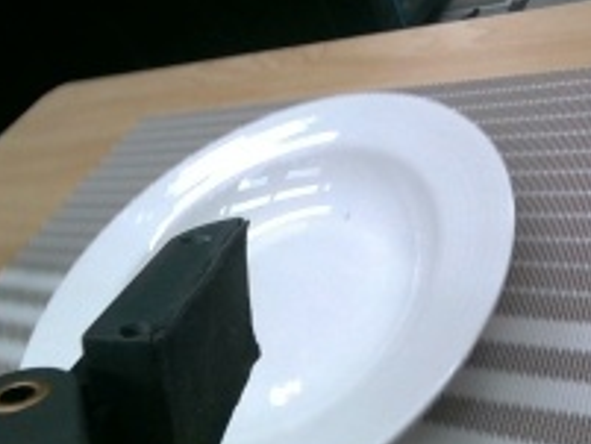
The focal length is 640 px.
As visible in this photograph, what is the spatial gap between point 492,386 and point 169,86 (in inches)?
16.18

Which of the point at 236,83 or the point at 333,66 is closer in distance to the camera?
the point at 333,66

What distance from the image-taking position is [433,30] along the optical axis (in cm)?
40.0

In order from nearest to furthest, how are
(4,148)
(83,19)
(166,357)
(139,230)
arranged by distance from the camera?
(166,357) → (139,230) → (4,148) → (83,19)

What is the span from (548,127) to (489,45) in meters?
0.095

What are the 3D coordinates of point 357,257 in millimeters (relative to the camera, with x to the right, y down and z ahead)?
(27, 15, 274)

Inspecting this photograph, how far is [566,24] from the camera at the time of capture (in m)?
0.334

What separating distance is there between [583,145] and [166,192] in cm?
20.3

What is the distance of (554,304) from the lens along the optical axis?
0.712 feet

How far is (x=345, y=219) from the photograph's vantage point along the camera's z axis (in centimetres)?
29.1

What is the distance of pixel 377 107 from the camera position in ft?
0.965

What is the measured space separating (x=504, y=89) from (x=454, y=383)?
0.171 meters

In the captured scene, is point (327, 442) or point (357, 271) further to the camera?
point (357, 271)

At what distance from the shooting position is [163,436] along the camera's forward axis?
74 mm

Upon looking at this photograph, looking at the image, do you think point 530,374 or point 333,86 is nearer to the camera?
point 530,374

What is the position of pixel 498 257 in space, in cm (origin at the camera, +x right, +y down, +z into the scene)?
(6.5, 1.1, 19.8)

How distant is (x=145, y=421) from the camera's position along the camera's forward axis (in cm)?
7.4

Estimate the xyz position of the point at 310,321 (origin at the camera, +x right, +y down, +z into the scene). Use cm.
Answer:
(0.7, 4.1, 26.7)

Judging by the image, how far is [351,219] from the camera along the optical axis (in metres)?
0.288

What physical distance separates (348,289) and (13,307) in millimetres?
234

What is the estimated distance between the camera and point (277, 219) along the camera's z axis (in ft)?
1.030

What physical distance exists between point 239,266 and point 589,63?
27.0cm

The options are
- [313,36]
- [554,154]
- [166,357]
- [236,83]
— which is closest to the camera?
[166,357]
